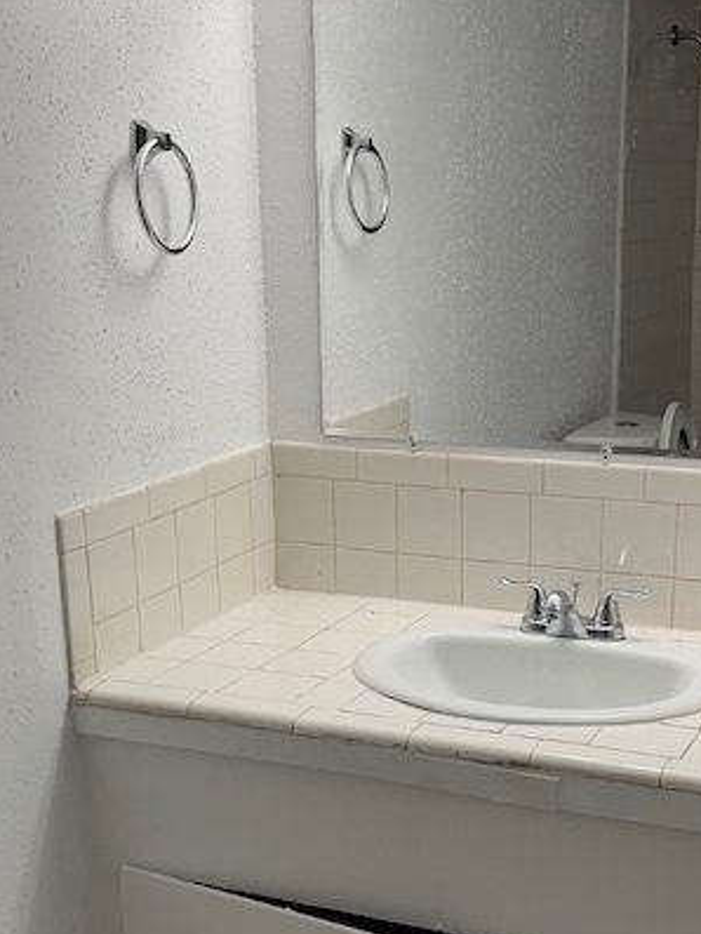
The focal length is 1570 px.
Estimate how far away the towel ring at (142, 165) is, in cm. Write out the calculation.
Endpoints: (161, 129), (171, 257)
True size ~ 16.7 cm
Size in pixels = sqrt((171 - 161)**2 + (257 - 129)**2) = 128 px
Distance = focal length * true size / size in pixels = 1570 * 16.7 / 128 = 204.8 cm
